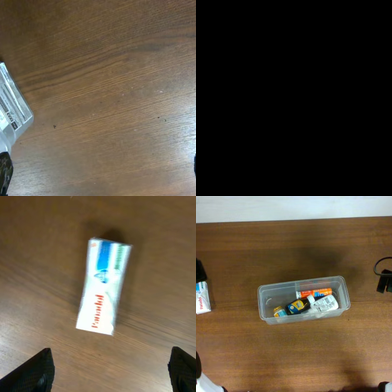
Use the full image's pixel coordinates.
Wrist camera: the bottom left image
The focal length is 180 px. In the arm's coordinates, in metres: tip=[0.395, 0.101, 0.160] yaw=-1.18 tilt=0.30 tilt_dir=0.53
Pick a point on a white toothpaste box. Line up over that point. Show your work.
White toothpaste box: pixel (102, 286)
Going straight down, the gripper lands at: (117, 303)
Error right in the image: about -0.018 m
Error up in the image: about 0.024 m
Image right, in the arm's axes = (cos(yaw), sin(yaw)) = (cos(-1.18), sin(-1.18)) = (0.381, -0.925)
Image up, in the arm's axes = (-sin(yaw), cos(yaw)) = (0.925, 0.381)
Move = error right * image right + error up * image up = -0.018 * (0.381, -0.925) + 0.024 * (0.925, 0.381) = (0.015, 0.026) m
New position = tip + move = (0.395, 0.101) + (0.015, 0.026) = (0.410, 0.127) m
Length of the move = sqrt(0.015^2 + 0.026^2) = 0.030 m
Lined up already (within 0.02 m)? 0.030 >= 0.02, so no
